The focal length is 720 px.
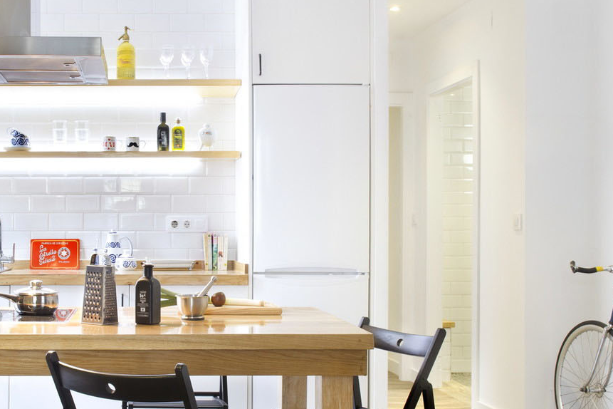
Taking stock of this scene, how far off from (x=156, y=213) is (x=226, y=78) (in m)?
0.98

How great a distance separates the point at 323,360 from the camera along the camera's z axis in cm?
238

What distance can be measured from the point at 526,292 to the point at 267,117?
189 centimetres

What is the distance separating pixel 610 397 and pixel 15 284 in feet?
11.3

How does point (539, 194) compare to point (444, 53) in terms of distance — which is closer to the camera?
point (539, 194)

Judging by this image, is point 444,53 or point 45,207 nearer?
point 45,207

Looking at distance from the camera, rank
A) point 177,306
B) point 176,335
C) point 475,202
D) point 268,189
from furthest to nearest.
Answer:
point 475,202 → point 268,189 → point 177,306 → point 176,335

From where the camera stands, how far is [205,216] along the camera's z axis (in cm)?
468

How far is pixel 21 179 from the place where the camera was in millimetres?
4504

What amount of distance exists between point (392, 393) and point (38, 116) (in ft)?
11.0

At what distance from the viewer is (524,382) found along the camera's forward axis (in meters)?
4.51

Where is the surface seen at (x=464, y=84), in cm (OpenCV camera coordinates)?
(115, -88, 551)

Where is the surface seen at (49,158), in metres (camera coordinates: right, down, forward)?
(-1.62, -0.29, 4.43)

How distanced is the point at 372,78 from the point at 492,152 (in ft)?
3.74

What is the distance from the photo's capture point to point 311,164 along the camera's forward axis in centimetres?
419

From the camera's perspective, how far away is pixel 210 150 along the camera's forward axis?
445cm

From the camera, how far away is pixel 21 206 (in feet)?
14.8

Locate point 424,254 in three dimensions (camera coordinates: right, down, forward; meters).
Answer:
(0.96, 0.42, 6.11)

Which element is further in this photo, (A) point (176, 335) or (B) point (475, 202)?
(B) point (475, 202)

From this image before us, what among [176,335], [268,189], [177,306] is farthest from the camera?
[268,189]

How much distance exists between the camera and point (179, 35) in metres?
4.68

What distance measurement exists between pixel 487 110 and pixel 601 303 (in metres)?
1.43

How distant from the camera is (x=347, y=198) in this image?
4.22 m
